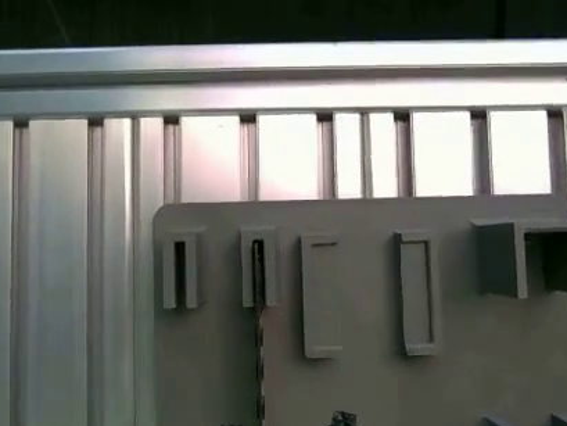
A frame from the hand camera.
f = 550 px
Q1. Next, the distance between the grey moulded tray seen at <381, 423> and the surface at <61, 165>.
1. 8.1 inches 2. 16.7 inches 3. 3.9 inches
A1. 1. 8.1 inches

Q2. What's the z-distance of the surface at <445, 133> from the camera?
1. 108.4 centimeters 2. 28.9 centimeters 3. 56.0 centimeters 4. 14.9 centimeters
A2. 2. 28.9 centimeters

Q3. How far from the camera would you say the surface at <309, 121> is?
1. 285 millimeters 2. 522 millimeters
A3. 1. 285 millimeters

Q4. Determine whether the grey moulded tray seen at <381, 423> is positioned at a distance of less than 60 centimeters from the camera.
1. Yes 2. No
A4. 1. Yes

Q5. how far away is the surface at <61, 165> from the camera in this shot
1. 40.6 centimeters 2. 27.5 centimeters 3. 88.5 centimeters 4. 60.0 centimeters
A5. 2. 27.5 centimeters

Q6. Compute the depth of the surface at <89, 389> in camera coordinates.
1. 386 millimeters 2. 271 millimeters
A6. 2. 271 millimeters

